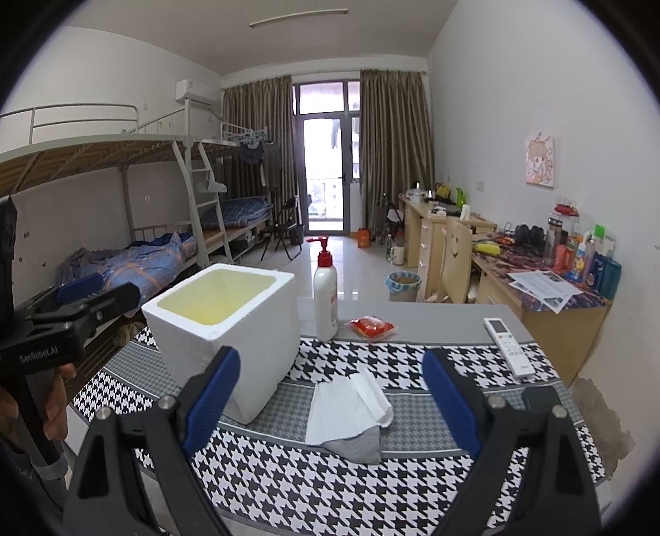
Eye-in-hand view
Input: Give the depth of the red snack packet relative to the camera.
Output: 18.9 in
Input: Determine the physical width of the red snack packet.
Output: 2.7 in
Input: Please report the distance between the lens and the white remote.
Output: 13.3 in
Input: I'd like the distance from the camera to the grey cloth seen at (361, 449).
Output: 10.0 in
